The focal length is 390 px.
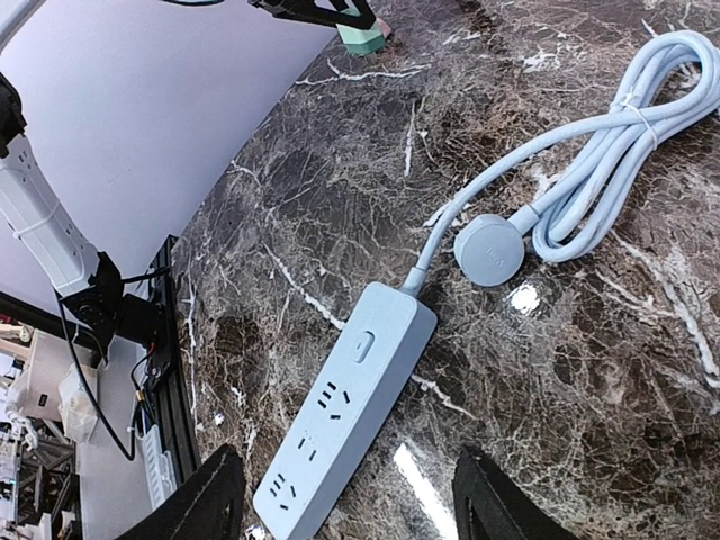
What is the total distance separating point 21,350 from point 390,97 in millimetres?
881

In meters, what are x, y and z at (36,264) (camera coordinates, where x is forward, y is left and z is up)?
(0.557, 0.585, 0.012)

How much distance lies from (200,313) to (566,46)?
0.460 metres

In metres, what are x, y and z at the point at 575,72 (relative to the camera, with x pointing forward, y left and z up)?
(0.216, -0.159, 0.140)

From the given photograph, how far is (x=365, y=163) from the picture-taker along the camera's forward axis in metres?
0.335

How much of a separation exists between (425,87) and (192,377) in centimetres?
38.3

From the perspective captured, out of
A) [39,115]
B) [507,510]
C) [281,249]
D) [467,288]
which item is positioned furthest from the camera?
[39,115]

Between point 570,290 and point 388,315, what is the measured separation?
0.328 feet

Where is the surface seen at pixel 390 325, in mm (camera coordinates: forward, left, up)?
(209, -23, -30)

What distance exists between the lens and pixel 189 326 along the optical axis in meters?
0.449

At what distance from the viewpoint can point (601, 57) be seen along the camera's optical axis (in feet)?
0.668

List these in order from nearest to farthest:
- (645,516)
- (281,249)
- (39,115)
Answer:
(645,516) < (281,249) < (39,115)

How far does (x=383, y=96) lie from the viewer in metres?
0.363

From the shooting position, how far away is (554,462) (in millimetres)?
146

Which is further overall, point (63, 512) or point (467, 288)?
point (63, 512)

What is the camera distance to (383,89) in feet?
1.210

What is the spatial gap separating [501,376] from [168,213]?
2.020 feet

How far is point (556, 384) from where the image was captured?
162 millimetres

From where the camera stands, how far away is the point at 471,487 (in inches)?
3.14

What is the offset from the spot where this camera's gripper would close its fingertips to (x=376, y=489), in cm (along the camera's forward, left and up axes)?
(10.7, -1.5, -7.6)

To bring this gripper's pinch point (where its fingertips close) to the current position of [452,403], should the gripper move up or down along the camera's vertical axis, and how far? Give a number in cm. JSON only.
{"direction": "down", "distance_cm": 1.9}

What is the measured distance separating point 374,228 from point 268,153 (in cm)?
26.6

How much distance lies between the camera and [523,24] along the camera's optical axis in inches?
10.51

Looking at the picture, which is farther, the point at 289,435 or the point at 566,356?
the point at 289,435

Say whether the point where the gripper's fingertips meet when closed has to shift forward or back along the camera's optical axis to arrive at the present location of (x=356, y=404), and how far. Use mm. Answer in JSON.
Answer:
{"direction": "forward", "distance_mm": 110}

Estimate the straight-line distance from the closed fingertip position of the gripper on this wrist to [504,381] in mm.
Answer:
117

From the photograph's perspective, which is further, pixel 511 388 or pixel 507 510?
pixel 511 388
